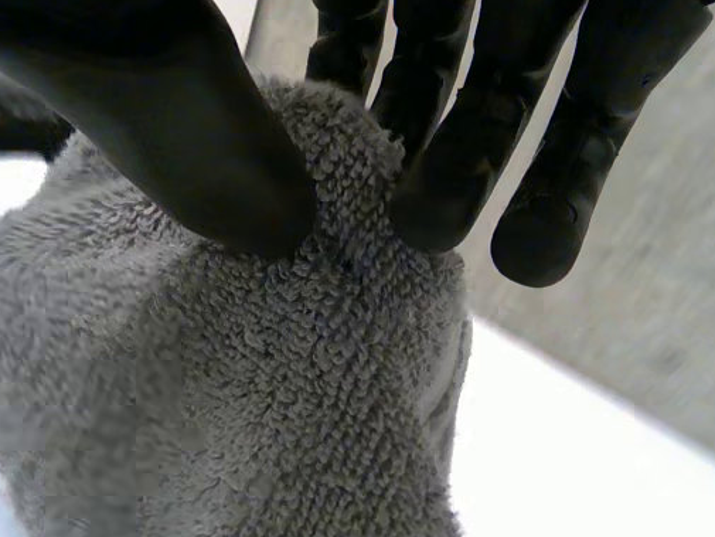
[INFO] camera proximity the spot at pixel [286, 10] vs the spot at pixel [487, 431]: spot at pixel [487, 431]
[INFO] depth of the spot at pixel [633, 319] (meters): 0.634
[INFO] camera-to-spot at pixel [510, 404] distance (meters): 0.541
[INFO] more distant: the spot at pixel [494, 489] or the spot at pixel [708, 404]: spot at pixel [708, 404]
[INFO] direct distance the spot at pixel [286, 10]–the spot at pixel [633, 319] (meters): 0.697
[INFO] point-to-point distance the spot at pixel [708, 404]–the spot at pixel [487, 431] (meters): 0.292
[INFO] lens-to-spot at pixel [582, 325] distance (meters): 0.670
